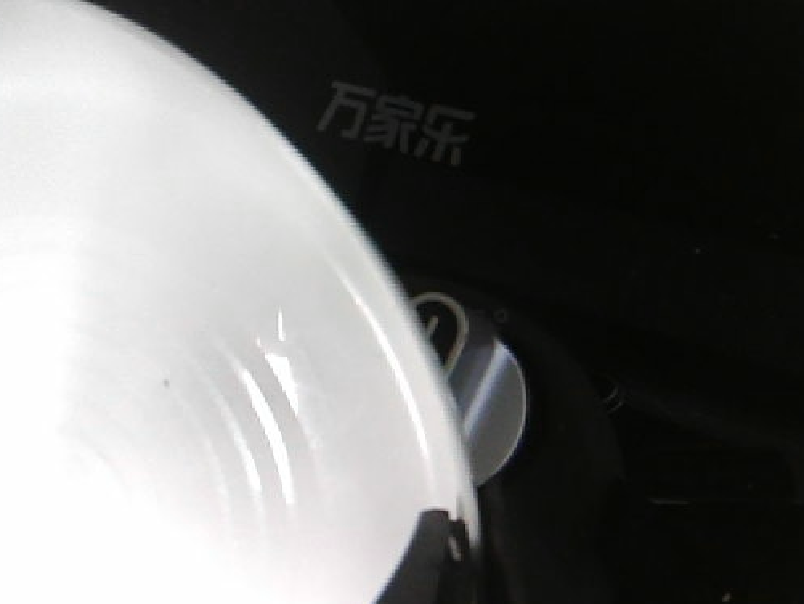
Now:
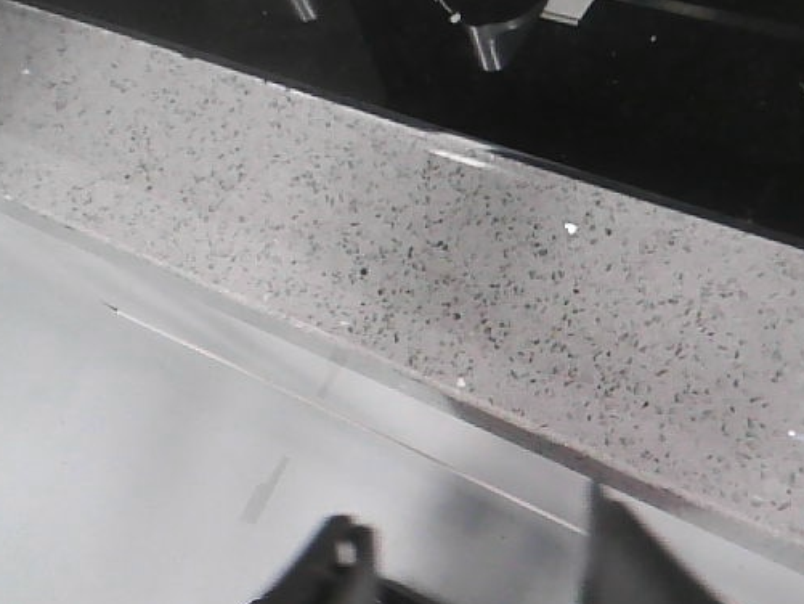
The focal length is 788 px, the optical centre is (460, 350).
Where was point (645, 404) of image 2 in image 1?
out of view
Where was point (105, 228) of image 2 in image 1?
out of view
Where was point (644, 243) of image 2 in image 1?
out of view
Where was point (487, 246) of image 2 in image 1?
out of view
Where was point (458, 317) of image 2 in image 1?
out of view
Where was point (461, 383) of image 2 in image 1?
out of view
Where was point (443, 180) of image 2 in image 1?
out of view
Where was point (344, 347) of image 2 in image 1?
out of view
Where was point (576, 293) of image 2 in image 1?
out of view
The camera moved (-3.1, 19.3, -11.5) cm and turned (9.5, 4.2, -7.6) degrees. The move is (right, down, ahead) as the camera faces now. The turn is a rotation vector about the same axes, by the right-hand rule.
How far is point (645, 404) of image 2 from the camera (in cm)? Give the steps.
In image 1: out of view, so can't triangulate
Estimated depth ≈ 24.2 cm
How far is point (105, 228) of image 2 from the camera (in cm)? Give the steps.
In image 1: out of view, so can't triangulate
Estimated depth ≈ 31.1 cm
